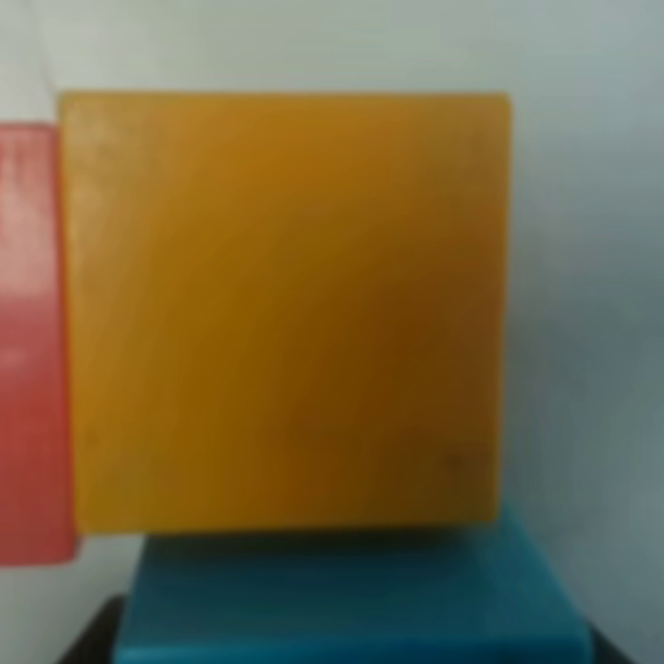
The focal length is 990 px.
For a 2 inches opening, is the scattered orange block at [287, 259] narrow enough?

Yep.

